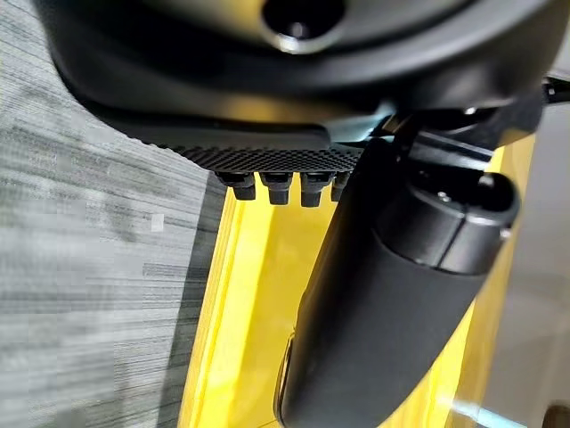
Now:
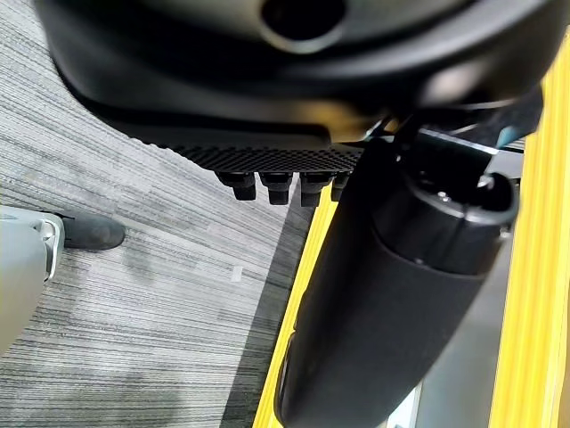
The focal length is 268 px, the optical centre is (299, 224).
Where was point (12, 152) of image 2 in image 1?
out of view
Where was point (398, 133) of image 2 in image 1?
on the gripper
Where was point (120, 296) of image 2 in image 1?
[4, 263]
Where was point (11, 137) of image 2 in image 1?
out of view
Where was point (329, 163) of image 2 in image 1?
on the gripper
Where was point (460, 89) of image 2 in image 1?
on the gripper
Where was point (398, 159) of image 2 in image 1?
on the gripper
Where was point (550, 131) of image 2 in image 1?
hidden
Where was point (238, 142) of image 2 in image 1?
on the gripper
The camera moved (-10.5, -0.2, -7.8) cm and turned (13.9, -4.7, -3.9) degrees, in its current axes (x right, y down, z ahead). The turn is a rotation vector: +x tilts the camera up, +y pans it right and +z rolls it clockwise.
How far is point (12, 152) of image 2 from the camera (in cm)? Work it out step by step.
In image 1: out of view, so can't triangulate
Depth by eye: about 44.1 cm
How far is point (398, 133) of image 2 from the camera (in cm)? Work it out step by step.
In image 1: it moves with the camera, so can't triangulate
Depth by eye: about 5.9 cm
